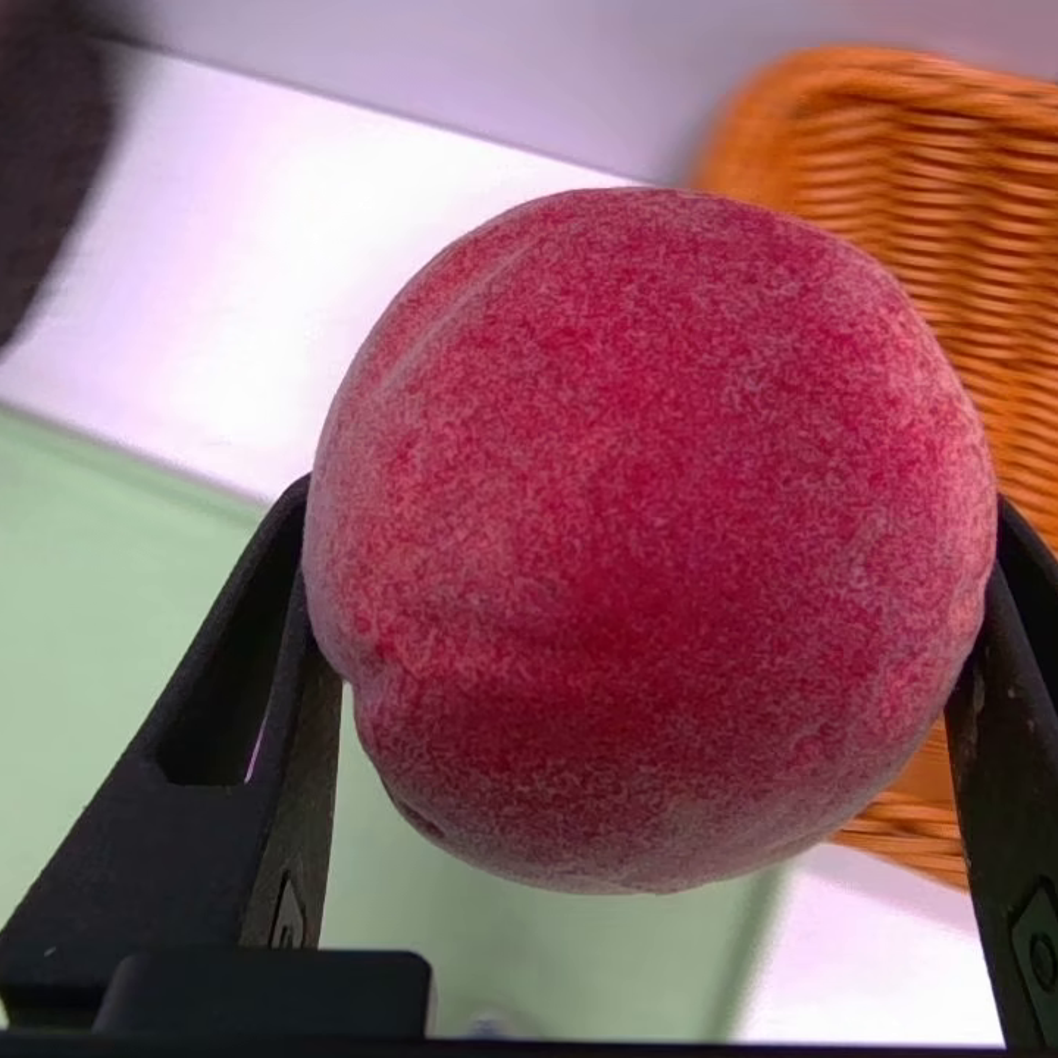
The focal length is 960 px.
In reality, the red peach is 6.4 cm wide.
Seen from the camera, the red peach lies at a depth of 7.5 cm.
